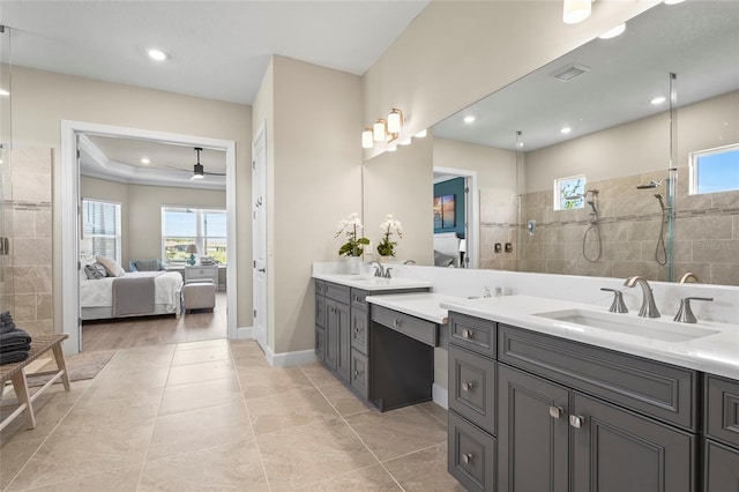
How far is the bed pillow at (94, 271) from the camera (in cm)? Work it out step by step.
Edges: (84, 271), (106, 271)
Actual span ≈ 33.3 cm
Span in the image = 106 − 84 = 22 px
Focal length ≈ 350 px
Distance from the camera = focal length × actual span ÷ span in the image = 350 × 33.3 ÷ 22 = 529.8 cm
